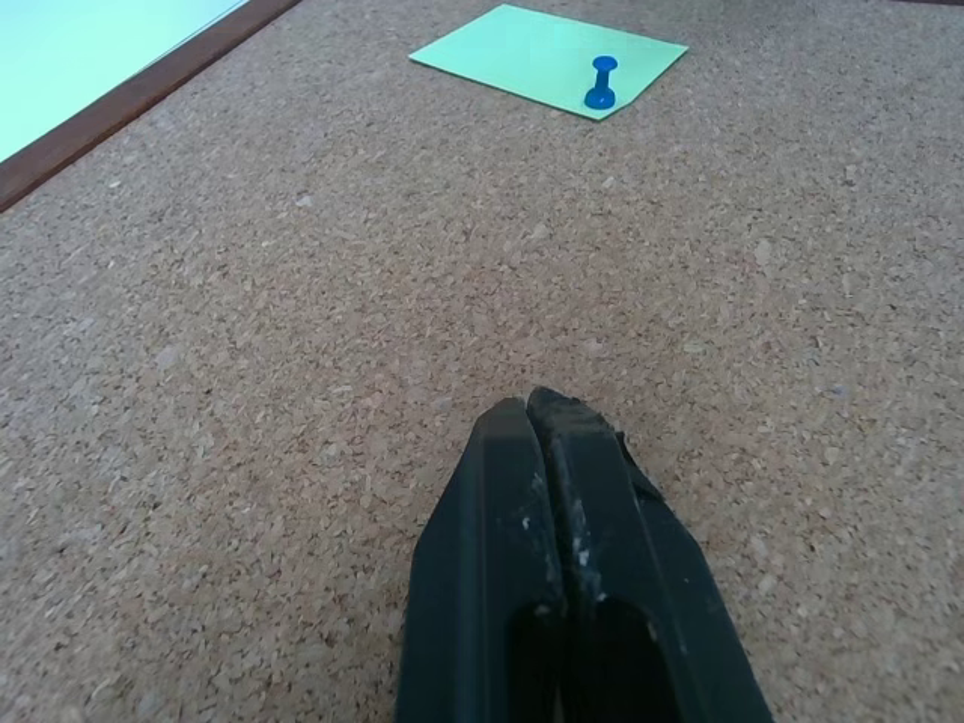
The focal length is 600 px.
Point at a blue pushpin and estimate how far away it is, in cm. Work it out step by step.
Location: (600, 83)
Opposite edges: (599, 109), (601, 56)
Size in pixels = sqrt((601 - 599)^2 + (109 - 56)^2) = 53 px
True size ≈ 1.4 cm
Distance from the camera = focal length * true size / size in pixels = 600 * 1.4 / 53 = 15.8 cm
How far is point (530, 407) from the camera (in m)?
0.094
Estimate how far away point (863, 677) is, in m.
0.081
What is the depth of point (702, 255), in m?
0.132
